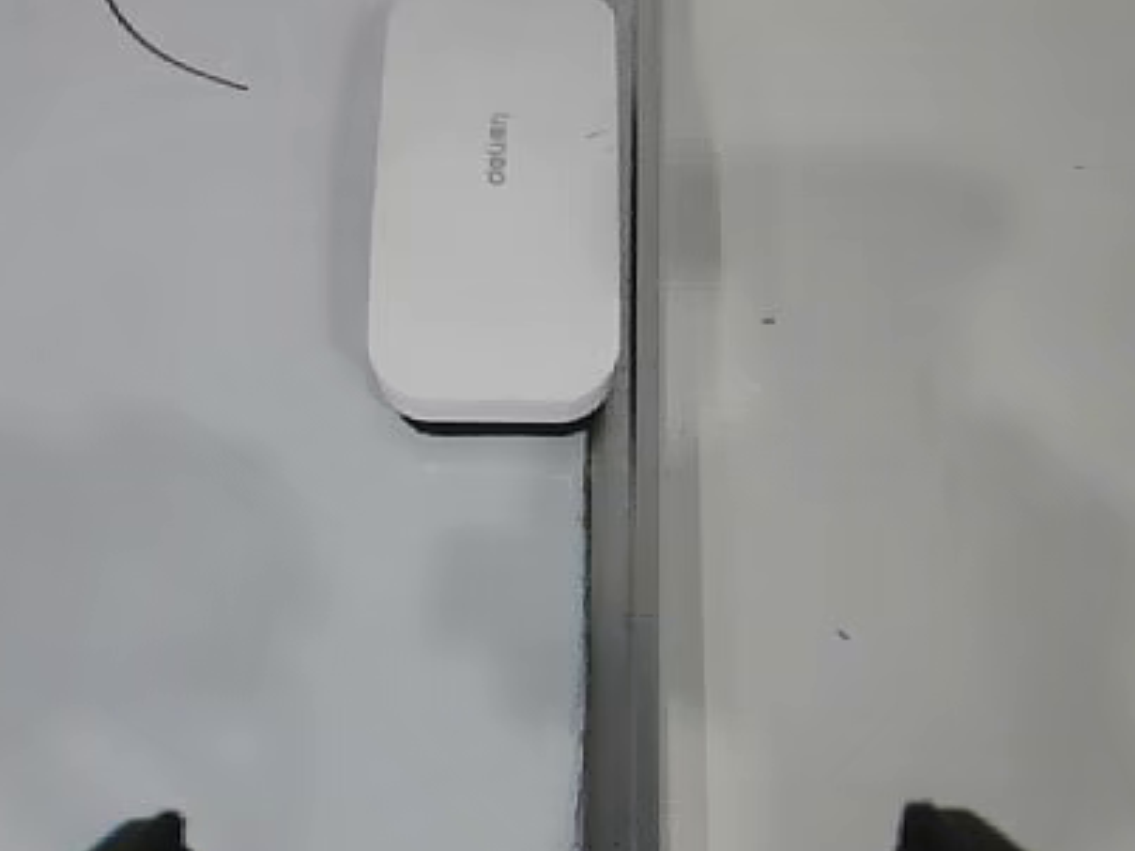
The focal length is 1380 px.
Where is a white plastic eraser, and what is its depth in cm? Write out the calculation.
Location: (499, 167)
Endpoints: (375, 208), (621, 208)
Size in pixels = 621 − 375 = 246 px
Physical size ≈ 6.3 cm
Depth = focal length × physical size ÷ size in pixels = 1380 × 6.3 ÷ 246 = 35.3 cm
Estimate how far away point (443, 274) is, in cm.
35.1
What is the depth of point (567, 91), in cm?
37.5
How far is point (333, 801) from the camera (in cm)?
31.0
